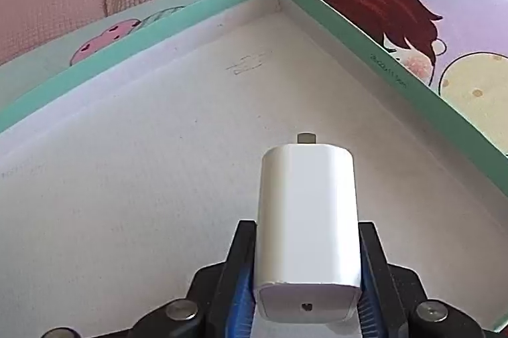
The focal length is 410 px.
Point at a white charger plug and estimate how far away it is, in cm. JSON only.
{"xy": [306, 273], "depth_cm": 9.3}
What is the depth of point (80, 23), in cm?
39.4
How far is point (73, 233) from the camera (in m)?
0.178
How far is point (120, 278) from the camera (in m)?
0.160
